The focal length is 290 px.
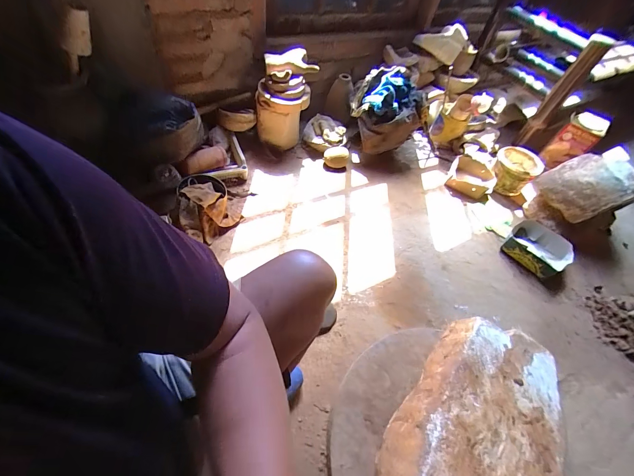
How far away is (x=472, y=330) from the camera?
486mm

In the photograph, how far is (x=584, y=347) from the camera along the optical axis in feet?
2.988

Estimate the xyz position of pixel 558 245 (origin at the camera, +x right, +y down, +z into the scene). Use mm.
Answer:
(875, 28, 1065)

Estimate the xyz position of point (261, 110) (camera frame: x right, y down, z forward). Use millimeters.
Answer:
(-215, -490, 1124)

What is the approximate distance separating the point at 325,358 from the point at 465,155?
3.679 ft

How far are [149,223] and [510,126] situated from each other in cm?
179.5

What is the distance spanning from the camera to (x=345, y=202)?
1.137m

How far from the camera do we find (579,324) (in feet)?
3.122

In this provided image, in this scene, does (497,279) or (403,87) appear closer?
(497,279)

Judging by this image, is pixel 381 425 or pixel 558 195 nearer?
pixel 381 425

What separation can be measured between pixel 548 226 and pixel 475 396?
1.018m

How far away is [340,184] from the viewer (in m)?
1.187

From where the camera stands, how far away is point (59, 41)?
78.6cm

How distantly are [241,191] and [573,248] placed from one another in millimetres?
1199

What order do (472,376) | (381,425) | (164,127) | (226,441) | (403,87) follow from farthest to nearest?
(403,87)
(164,127)
(381,425)
(472,376)
(226,441)

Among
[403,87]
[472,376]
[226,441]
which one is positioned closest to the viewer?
[226,441]

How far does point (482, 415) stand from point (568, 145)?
151.0cm

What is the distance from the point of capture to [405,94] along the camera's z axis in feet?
3.904

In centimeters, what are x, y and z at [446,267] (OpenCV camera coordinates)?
(45.4, 10.4, 102.7)

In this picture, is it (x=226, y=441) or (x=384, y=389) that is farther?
(x=384, y=389)

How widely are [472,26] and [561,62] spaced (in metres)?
0.454

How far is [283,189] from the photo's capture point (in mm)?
1147

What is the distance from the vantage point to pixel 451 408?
15.72 inches
